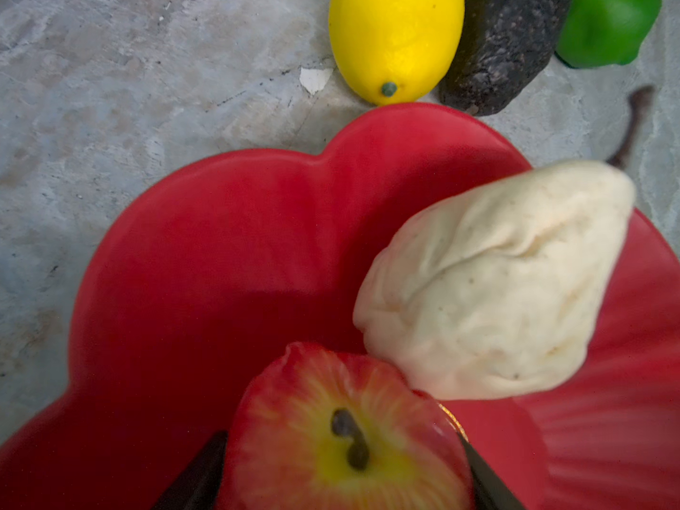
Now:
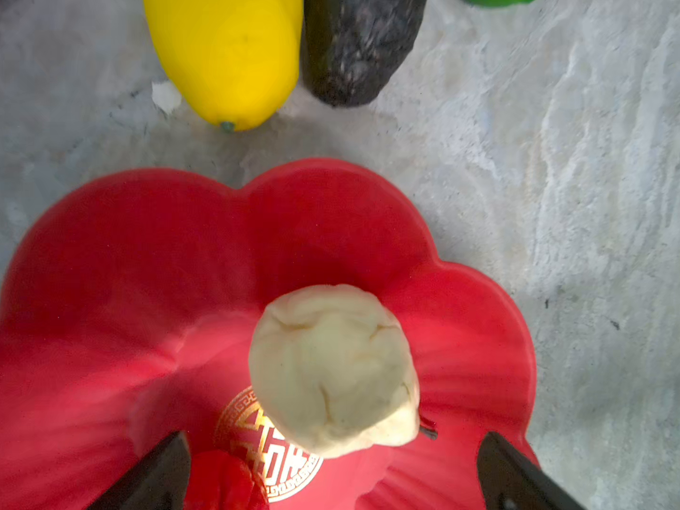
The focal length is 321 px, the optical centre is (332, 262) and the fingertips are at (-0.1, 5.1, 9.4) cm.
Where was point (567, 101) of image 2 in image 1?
[658, 155]
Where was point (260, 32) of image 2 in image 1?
[446, 4]
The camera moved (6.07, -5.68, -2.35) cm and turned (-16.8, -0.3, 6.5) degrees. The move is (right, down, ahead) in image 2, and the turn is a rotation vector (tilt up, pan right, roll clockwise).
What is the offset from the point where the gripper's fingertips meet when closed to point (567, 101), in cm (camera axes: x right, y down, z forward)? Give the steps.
Same point in image 1: (658, 155)
Lens distortion: small
With the camera's turn undone = (658, 155) rotated by (16.8, 0.3, -6.5) degrees = (699, -13)
Parallax in x = 699 - 567 = 132 px
Pixels from centre = 699 - 332 = 367 px
Depth = (focal length * move right - pixels from centre * move ahead) / parallax = (321 * 6.07 - 367 * (-2.35)) / 132 = (1948.47 - (-862.45)) / 132 = 2810.92 / 132 = 21.3 cm
Right of the camera ≈ 15.7 cm
Down from the camera ≈ -10.1 cm
From the fingertips = (right, down, depth) - fingertips = (15.7, -10.1, 21.3) - (-0.1, 5.1, 9.4) = (15.8, -15.2, 11.9) cm
Between the fingers? no
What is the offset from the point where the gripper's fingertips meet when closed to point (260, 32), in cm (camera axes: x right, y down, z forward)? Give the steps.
Same point in image 1: (446, 4)
Lens distortion: small
With the camera's turn undone = (446, 4) rotated by (16.8, 0.3, -6.5) degrees = (444, -226)
Parallax in y = -226 - 32 = -258 px
Pixels from centre = -226 - 262 = -488 px
Depth = (focal length * move down - pixels from centre * move ahead) / parallax = (321 * (-5.68) - (-488) * (-2.35)) / (-258) = (-1823.28 - 1146.8) / (-258) = -2970.08 / (-258) = 11.5 cm
Right of the camera ≈ -2.6 cm
Down from the camera ≈ -7.7 cm
From the fingertips = (right, down, depth) - fingertips = (-2.6, -7.7, 11.5) - (-0.1, 5.1, 9.4) = (-2.5, -12.8, 2.1) cm
Between the fingers? no
